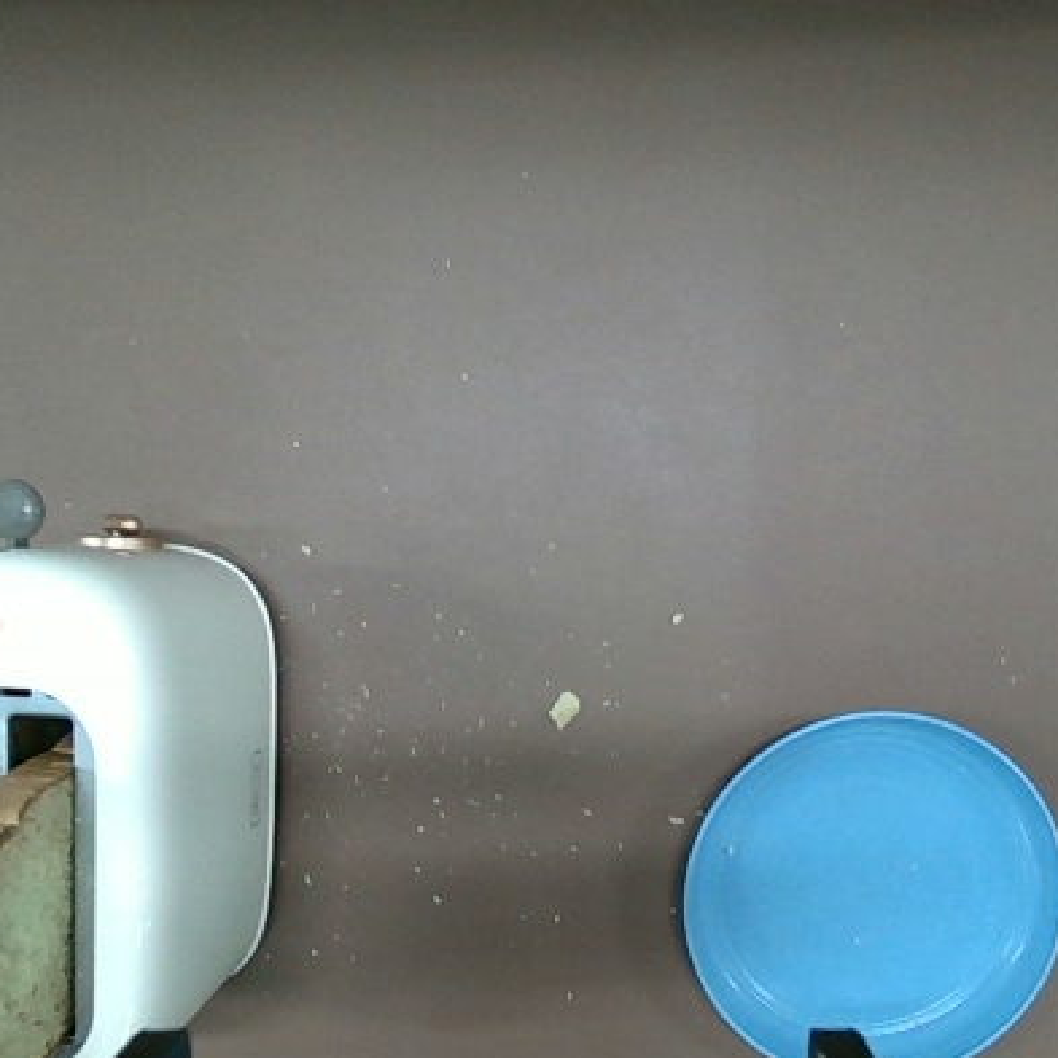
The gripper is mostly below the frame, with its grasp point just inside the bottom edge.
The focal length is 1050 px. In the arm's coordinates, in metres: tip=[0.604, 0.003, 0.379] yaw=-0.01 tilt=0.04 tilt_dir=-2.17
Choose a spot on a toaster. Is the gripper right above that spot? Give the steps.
Toaster: at (103, 782)
Where the gripper would land: (566, 688)
Offset right in the picture ≈ -0.169 m
Offset up in the picture ≈ -0.010 m
Picture right, in the arm's axes = (cos(yaw), sin(yaw)) = (cos(-0.01), sin(-0.01)) = (1.000, -0.010)
Picture up, in the arm's axes = (-sin(yaw), cos(yaw)) = (0.010, 1.000)
Move = offset right × picture right + offset up × picture up = -0.169 × (1.000, -0.010) + (-0.010) × (0.010, 1.000) = (-0.169, -0.008) m
New position = tip + move = (0.604, 0.003) + (-0.169, -0.008) = (0.435, -0.005) m
Distance to move = √((-0.169)² + (-0.008)²) = 0.169 m
Lined up (within 0.02 m)? 0.169 ≥ 0.02, so no
